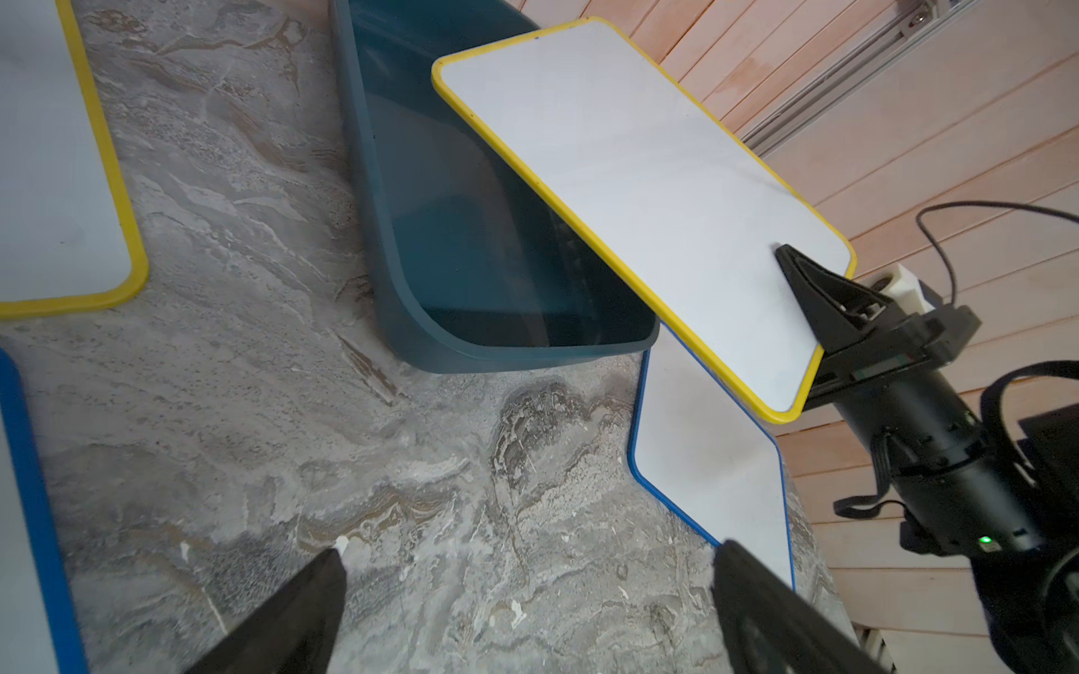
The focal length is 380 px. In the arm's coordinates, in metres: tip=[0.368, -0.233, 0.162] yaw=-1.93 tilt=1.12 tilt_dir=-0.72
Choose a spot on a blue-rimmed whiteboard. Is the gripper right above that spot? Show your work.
Blue-rimmed whiteboard: at (706, 459)
Spot straight below the gripper: (362, 571)
Offset right in the picture ≈ 0.351 m
Offset up in the picture ≈ 0.106 m
Picture right, in the arm's axes = (cos(yaw), sin(yaw)) = (cos(-1.93), sin(-1.93)) = (-0.352, -0.936)
Picture up, in the arm's axes = (-sin(yaw), cos(yaw)) = (0.936, -0.352)
Move = offset right × picture right + offset up × picture up = 0.351 × (-0.352, -0.936) + 0.106 × (0.936, -0.352) = (-0.024, -0.366) m
Goal = tip + move = (0.368, -0.233) + (-0.024, -0.366) = (0.344, -0.599) m
Distance to move = √((-0.024)² + (-0.366)²) = 0.367 m
Lined up (within 0.02 m)? 0.367 ≥ 0.02, so no
